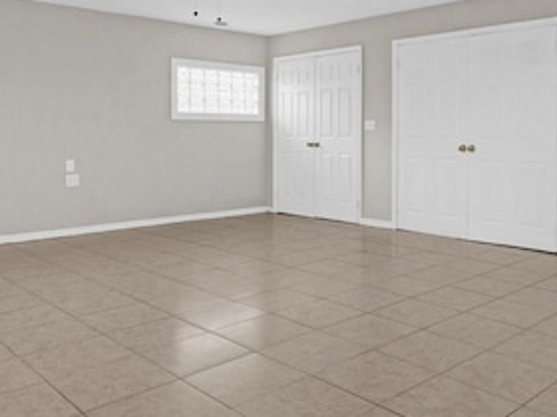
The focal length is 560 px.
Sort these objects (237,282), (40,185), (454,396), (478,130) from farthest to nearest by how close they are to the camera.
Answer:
(40,185) > (478,130) > (237,282) > (454,396)

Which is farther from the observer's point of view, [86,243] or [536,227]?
[86,243]

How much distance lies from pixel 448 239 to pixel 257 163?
329 centimetres

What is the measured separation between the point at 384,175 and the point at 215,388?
426 cm

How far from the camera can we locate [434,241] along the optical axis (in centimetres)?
573

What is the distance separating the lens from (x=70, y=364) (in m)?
3.09

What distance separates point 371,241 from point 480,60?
7.18ft

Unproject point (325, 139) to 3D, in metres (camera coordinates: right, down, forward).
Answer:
(0.64, -0.91, 7.21)

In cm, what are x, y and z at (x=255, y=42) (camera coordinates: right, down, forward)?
(-29, -238, 786)

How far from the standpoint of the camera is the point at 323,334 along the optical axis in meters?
3.27

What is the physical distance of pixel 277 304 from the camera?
12.7 ft

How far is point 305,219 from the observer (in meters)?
7.51

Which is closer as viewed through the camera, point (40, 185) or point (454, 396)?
point (454, 396)

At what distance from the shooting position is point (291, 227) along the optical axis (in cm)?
693

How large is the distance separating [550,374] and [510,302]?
1.10 metres

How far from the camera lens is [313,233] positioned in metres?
6.46

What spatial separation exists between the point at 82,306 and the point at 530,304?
2.97 meters

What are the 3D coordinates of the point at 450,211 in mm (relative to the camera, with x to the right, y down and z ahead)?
(1860, 26, 5811)

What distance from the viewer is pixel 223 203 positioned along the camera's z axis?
7852 mm

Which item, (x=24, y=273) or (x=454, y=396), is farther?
(x=24, y=273)

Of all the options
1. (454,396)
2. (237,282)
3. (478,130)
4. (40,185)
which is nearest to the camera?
(454,396)

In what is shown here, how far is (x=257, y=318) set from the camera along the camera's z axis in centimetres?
362

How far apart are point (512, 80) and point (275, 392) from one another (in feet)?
12.8
